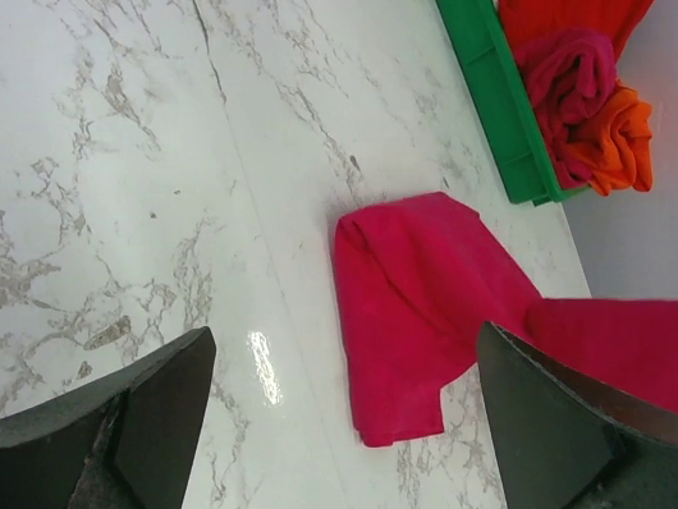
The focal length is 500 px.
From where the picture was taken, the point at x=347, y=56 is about 17.6 in away.
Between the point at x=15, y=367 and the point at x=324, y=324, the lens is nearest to the point at x=15, y=367.
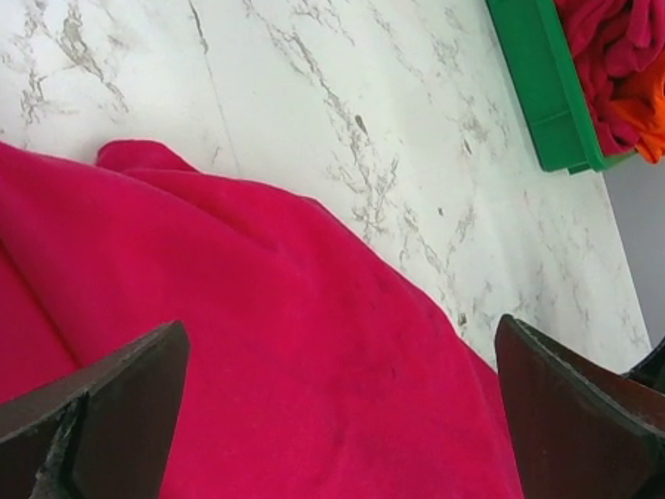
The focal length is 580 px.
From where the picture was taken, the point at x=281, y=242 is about 11.2 in away.
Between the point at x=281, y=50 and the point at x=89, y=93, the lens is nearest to the point at x=89, y=93.
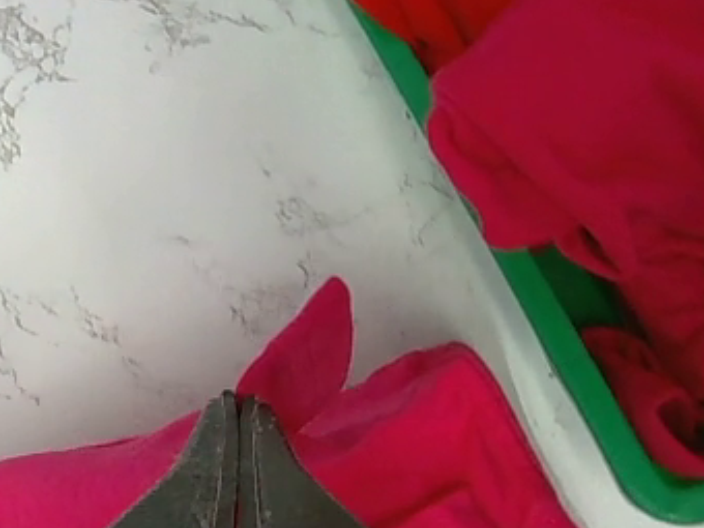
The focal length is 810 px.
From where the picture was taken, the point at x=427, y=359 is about 13.3 in away.
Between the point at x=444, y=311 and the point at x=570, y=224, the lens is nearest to the point at x=570, y=224.
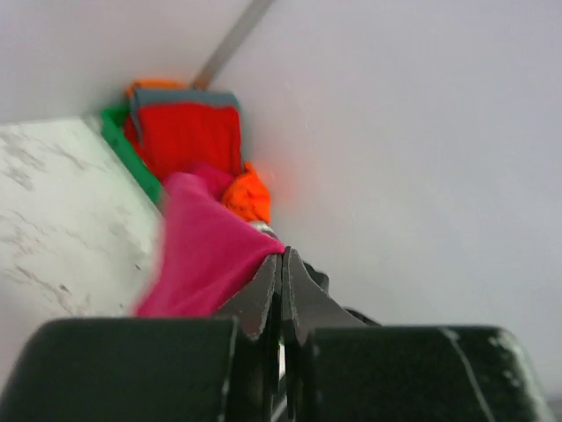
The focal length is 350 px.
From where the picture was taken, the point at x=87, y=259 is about 23.8 in away.
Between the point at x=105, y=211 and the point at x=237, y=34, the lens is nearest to the point at x=105, y=211.
